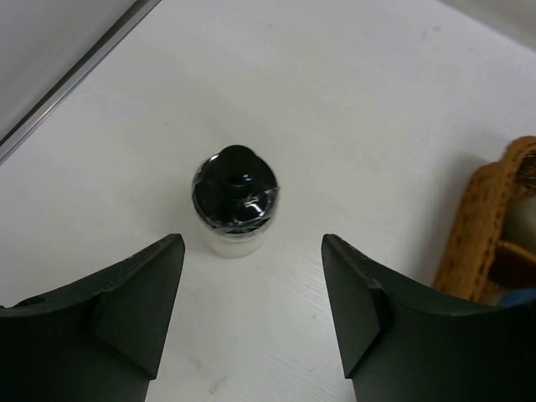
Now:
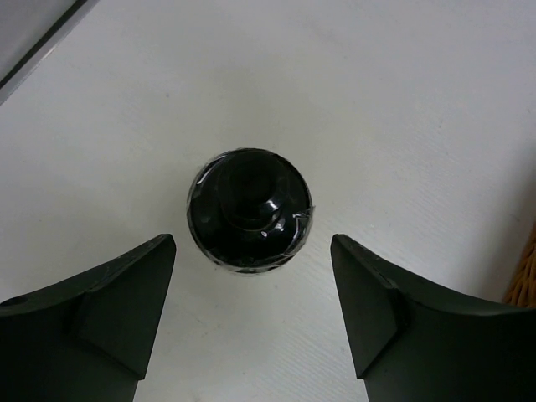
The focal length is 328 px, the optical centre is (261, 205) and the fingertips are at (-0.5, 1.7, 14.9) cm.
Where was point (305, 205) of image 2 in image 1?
[273, 185]
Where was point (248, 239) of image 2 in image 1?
[235, 207]
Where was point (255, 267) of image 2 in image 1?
[240, 227]
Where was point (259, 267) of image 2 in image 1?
[243, 227]
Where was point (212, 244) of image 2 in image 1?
[211, 213]
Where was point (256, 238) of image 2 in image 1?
[241, 206]
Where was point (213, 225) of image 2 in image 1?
[211, 200]
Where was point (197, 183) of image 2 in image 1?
[198, 172]
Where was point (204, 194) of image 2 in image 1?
[204, 179]
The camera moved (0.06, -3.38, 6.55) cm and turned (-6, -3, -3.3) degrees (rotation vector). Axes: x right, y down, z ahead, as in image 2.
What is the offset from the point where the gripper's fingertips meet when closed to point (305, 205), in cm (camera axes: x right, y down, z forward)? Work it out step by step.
Same point in image 1: (273, 185)
Lens distortion: small
Corrected for the turn = (273, 185) rotated by (6, 3, 3.3) degrees = (293, 151)
Parallax in y = 151 − 205 = -54 px
Pixels from centre = 151 − 205 = -54 px
Depth = (focal length × move down − pixels from centre × move ahead) ÷ parallax = (328 × (-3.38) − (-54) × 6.55) ÷ (-54) = (-1108.64 − (-353.7)) ÷ (-54) = -754.94 ÷ (-54) = 14.0 cm
Right of the camera = (x − centre x) × depth ÷ focal length = (305 − 261) × 14.0 ÷ 328 = 1.9 cm
Down from the camera = (y − centre y) × depth ÷ focal length = (205 − 205) × 14.0 ÷ 328 = 0.0 cm
From the fingertips = (right, down, depth) − fingertips = (1.9, 0.0, 14.0) − (-0.5, 1.7, 14.9) = (2.4, -1.7, -0.9) cm
Between the fingers? maybe
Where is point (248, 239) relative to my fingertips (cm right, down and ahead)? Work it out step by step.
Same point in image 1: (235, 207)
Lens distortion: small
Corrected for the turn = (235, 207) rotated by (6, 3, 3.3) degrees = (253, 172)
Parallax in y = 172 − 239 = -67 px
Pixels from centre = 172 − 205 = -33 px
Depth = (focal length × move down − pixels from centre × move ahead) ÷ parallax = (328 × (-3.38) − (-33) × 6.55) ÷ (-67) = (-1108.64 − (-216.15)) ÷ (-67) = -892.49 ÷ (-67) = 13.3 cm
Right of the camera = (x − centre x) × depth ÷ focal length = (248 − 261) × 13.3 ÷ 328 = -0.5 cm
Down from the camera = (y − centre y) × depth ÷ focal length = (239 − 205) × 13.3 ÷ 328 = 1.4 cm
From the fingertips = (right, down, depth) − fingertips = (-0.5, 1.4, 13.3) − (-0.5, 1.7, 14.9) = (0.0, -0.3, -1.6) cm
Between the fingers? maybe
